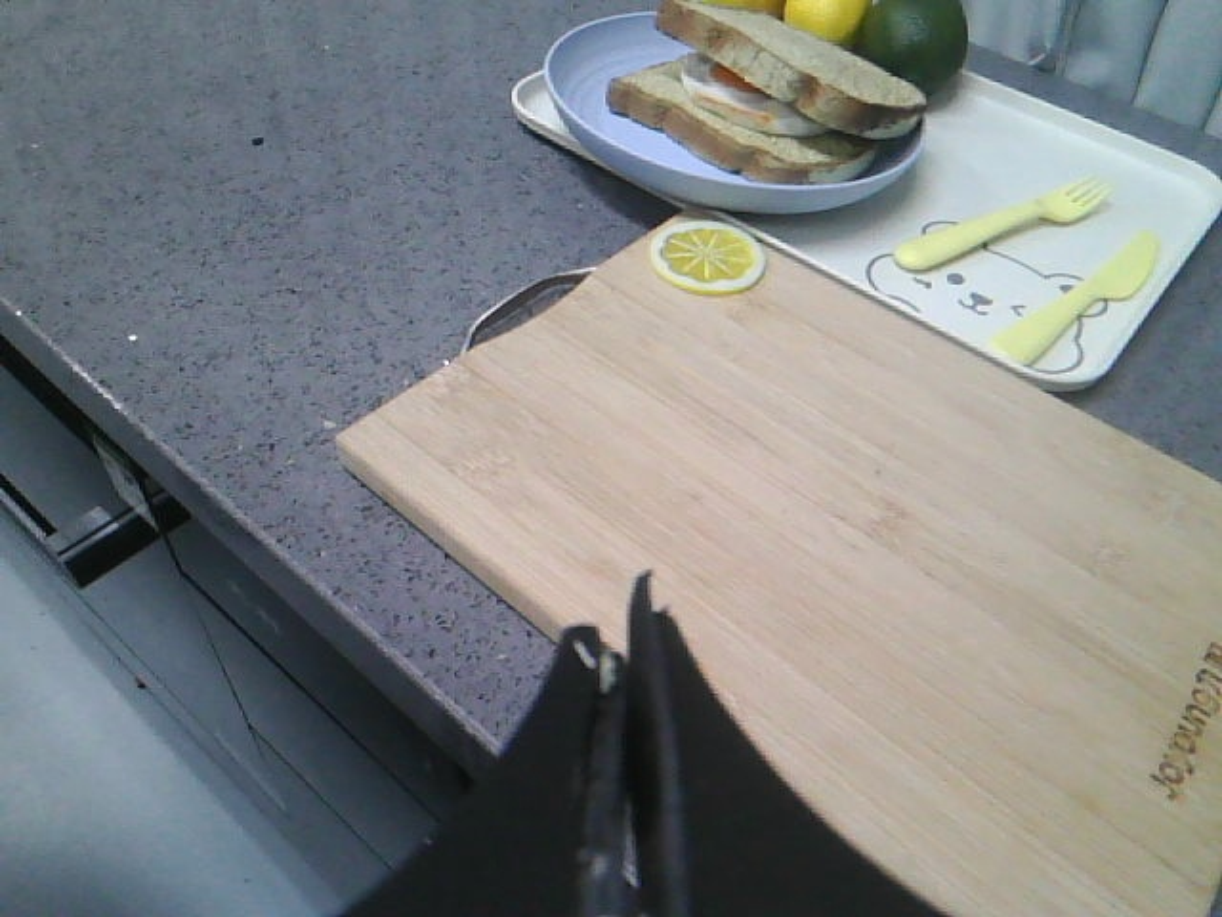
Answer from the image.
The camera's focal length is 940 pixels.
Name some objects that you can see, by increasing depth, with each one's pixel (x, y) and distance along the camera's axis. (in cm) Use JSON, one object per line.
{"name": "wooden cutting board", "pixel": [972, 619], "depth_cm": 33.8}
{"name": "yellow knife", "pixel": [1024, 341], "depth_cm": 46.0}
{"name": "lemon slice", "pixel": [699, 256], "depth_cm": 46.9}
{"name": "sandwich", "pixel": [757, 96], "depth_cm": 53.4}
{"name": "yellow fork", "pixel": [1070, 203], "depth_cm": 54.5}
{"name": "blue plate", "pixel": [579, 69], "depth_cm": 57.6}
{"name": "white tray", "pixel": [988, 144], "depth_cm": 59.8}

